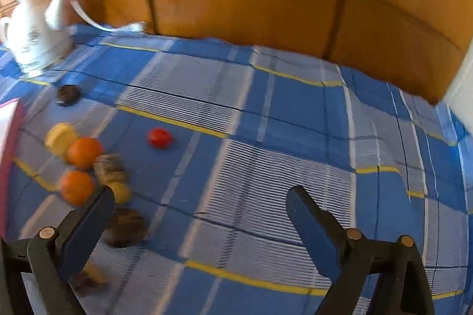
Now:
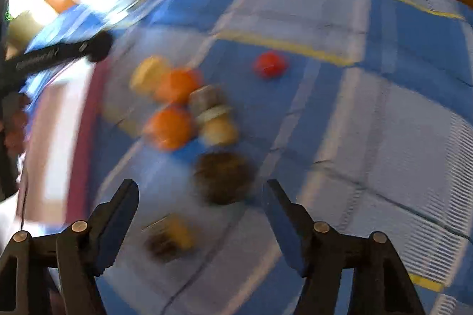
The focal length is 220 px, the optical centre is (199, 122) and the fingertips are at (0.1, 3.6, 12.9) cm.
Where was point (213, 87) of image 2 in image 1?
[114, 155]
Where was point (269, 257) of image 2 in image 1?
[170, 285]
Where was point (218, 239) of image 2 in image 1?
[124, 275]
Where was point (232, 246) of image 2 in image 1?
[137, 279]
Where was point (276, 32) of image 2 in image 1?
[168, 107]
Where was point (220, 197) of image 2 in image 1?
[122, 242]
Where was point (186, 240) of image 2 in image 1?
[100, 277]
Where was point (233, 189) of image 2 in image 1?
[130, 236]
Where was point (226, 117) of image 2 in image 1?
[123, 180]
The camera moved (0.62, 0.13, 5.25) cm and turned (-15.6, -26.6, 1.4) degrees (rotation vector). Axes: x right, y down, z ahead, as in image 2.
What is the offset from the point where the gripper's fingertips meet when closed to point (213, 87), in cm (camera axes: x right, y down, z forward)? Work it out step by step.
In image 1: (114, 155)
Lens distortion: small
Without the rotation = (114, 155) rotated by (15.6, 26.6, -1.4) degrees = (221, 94)
Shift in x = 221 − 213 = 8 px, too small to triangulate
Depth ≈ 19.3 cm
Right of the camera = (x − centre x) × depth ÷ focal length = (213 − 199) × 19.3 ÷ 220 = 1.2 cm
Down from the camera = (y − centre y) × depth ÷ focal length = (87 − 122) × 19.3 ÷ 220 = -3.1 cm
Offset = (right, down, depth) − fingertips = (1.2, -3.1, 19.3) − (0.1, 3.6, 12.9) = (1.1, -6.7, 6.4) cm
Would the fingertips close on that exact spot? no
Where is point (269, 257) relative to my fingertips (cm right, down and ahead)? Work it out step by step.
In image 1: (170, 285)
Lens distortion: too large to triangulate
Depth ≈ 13.5 cm
Right of the camera ≈ 5.2 cm
Down from the camera ≈ 10.0 cm
Offset = (right, down, depth) − fingertips = (5.2, 10.0, 13.5) − (0.1, 3.6, 12.9) = (5.1, 6.4, 0.6) cm
Would the fingertips close on that exact spot? no
